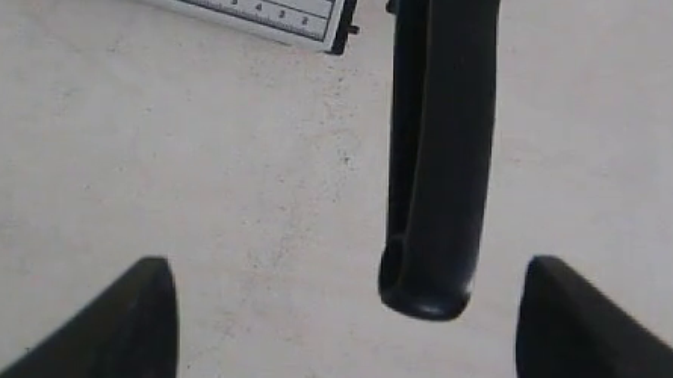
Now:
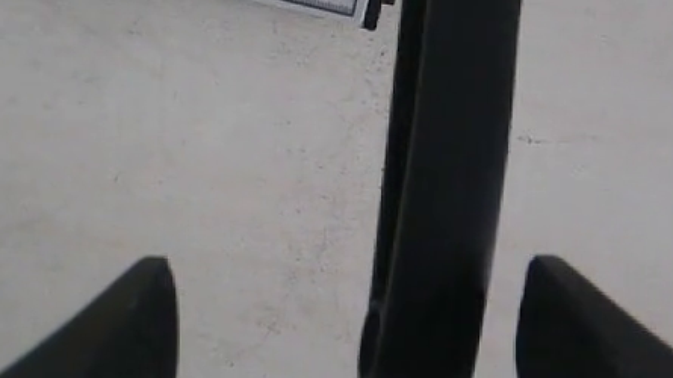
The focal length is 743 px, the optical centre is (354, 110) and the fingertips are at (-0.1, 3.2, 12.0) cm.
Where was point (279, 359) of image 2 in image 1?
[234, 361]
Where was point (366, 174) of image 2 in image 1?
[320, 188]
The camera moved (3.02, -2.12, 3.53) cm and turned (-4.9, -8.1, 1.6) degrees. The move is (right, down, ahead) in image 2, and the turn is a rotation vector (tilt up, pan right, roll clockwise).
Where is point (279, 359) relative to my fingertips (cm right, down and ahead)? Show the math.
Same point in image 1: (234, 361)
Lens distortion: small
Corrected for the turn = (234, 361) rotated by (4.9, 8.1, -1.6) degrees = (348, 291)
Shift in x = 348 - 279 = 69 px
Pixels from centre = 348 - 354 = -6 px
Depth = (focal length · move right - pixels from centre · move ahead) / shift = (743 · 3.02 - (-6) · 3.53) / 69 = (2243.86 - (-21.18)) / 69 = 2265.04 / 69 = 32.8 cm
Right of the camera = (x - centre x) · depth / focal length = (279 - 354) · 32.8 / 743 = -3.3 cm
Down from the camera = (y - centre y) · depth / focal length = (359 - 110) · 32.8 / 743 = 11.0 cm
From the fingertips = (right, down, depth) - fingertips = (-3.3, 11.0, 32.8) - (-0.1, 3.2, 12.0) = (-3.2, 7.8, 20.8) cm
Between the fingers? no
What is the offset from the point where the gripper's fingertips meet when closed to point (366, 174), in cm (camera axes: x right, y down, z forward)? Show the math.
Same point in image 1: (320, 188)
Lens distortion: small
Corrected for the turn = (320, 188) rotated by (4.9, 8.1, -1.6) degrees = (427, 124)
Shift in x = 427 - 366 = 61 px
Pixels from centre = 427 - 354 = 73 px
Depth = (focal length · move right - pixels from centre · move ahead) / shift = (743 · 3.02 - 73 · 3.53) / 61 = (2243.86 - 257.69) / 61 = 1986.17 / 61 = 32.6 cm
Right of the camera = (x - centre x) · depth / focal length = (366 - 354) · 32.6 / 743 = 0.5 cm
Down from the camera = (y - centre y) · depth / focal length = (174 - 110) · 32.6 / 743 = 2.8 cm
From the fingertips = (right, down, depth) - fingertips = (0.5, 2.8, 32.6) - (-0.1, 3.2, 12.0) = (0.6, -0.4, 20.6) cm
Between the fingers? no
